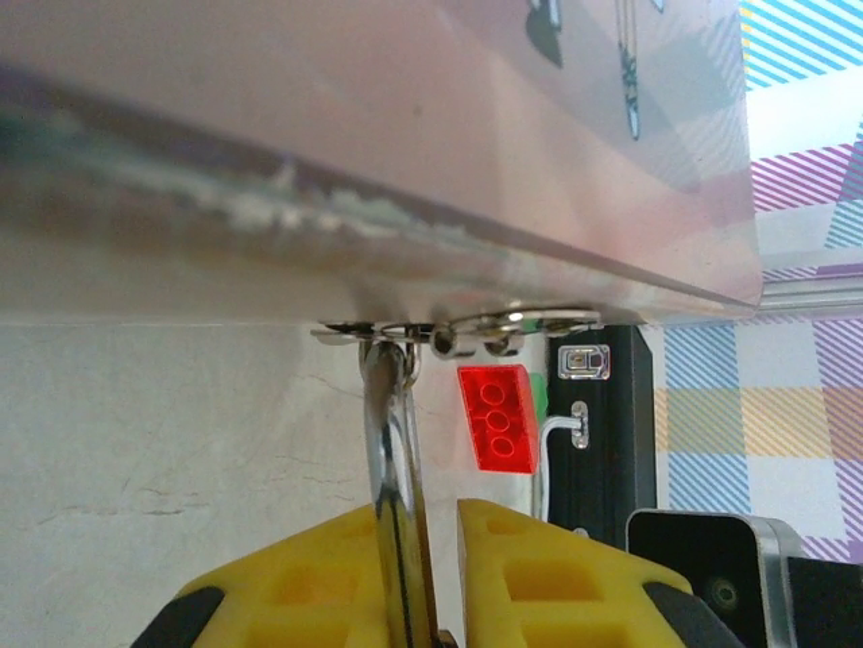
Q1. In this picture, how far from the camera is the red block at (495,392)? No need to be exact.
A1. Around 11 inches.

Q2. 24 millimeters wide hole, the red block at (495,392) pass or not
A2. no

